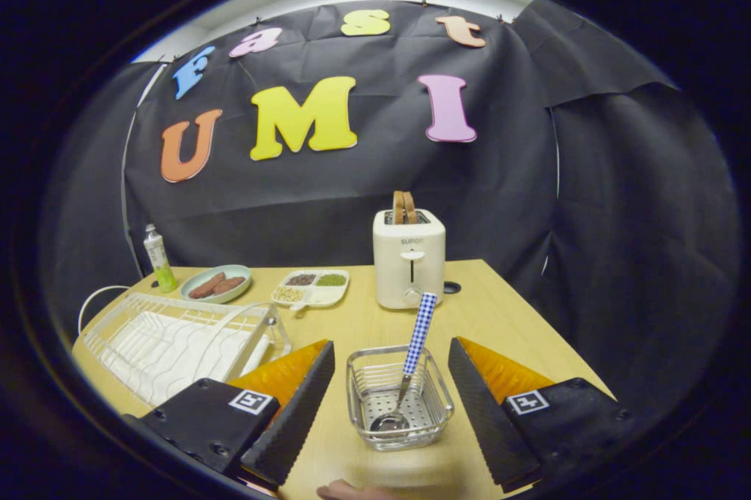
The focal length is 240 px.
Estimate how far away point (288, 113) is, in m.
0.536
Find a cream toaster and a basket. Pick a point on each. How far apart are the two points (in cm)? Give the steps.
Cream toaster: pixel (409, 244), depth ≈ 35.0 cm
Basket: pixel (422, 408), depth ≈ 20.1 cm
Gap in the image plane ≈ 21.0 cm
Depth gap = 35.0 - 20.1 = 14.9 cm
Total distance = √(gap in the image plane² + depth gap²) = √(21.0² + 14.9²) = 25.7 cm
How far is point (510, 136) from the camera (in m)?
0.613
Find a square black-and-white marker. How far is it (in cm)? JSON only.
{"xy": [250, 401], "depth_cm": 5.8}
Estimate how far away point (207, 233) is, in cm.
62.5
